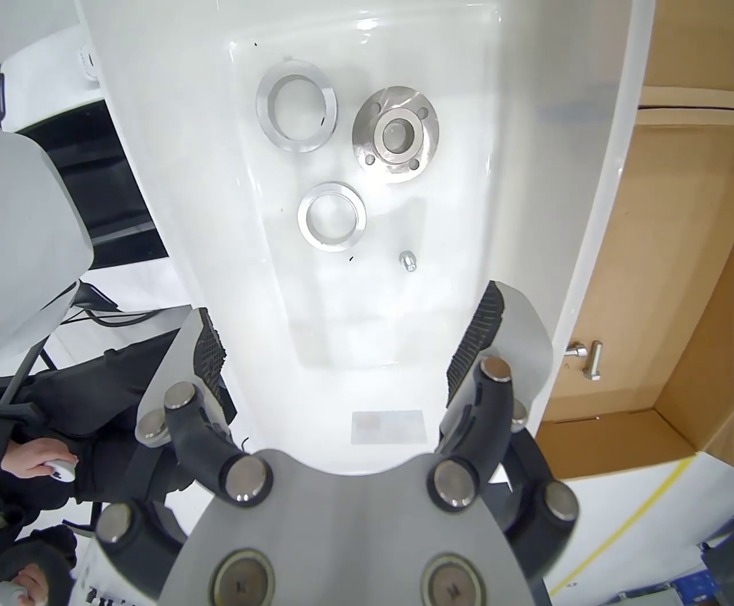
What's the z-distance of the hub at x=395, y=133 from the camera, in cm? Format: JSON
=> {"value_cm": 16.2}
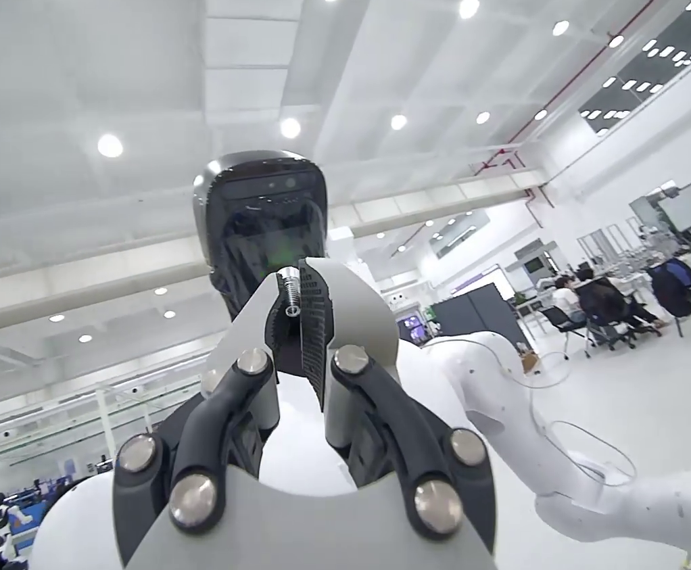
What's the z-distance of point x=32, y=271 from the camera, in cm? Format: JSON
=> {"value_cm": 356.6}
